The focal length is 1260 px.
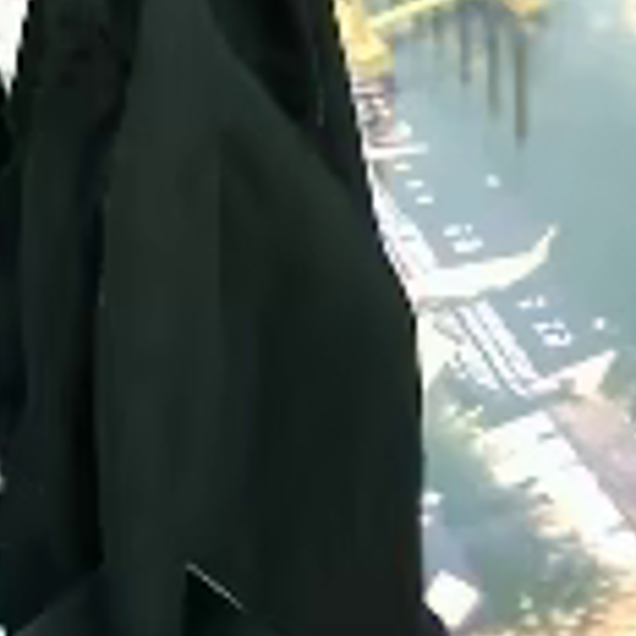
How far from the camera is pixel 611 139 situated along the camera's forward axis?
0.714 meters

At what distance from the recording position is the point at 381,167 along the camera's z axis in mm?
730

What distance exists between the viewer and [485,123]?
0.745 metres

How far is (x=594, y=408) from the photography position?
57.4 centimetres

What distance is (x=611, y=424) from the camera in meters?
0.566

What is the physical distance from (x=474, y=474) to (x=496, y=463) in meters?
0.011

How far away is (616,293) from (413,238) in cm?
11.0

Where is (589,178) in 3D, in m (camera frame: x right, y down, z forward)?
(0.139, -0.071, 0.693)

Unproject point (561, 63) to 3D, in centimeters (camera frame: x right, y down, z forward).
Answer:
(13.8, -14.5, 77.5)

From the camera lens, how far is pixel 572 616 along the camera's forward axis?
495mm

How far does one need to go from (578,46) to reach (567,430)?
30.2 cm

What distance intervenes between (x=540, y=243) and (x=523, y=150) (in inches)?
3.07

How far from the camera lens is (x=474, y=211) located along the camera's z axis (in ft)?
2.259

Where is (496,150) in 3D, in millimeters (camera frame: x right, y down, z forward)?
(96, -90, 725)

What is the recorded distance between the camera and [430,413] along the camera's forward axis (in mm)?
586

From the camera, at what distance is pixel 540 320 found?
620 mm

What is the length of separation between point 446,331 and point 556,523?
0.127m
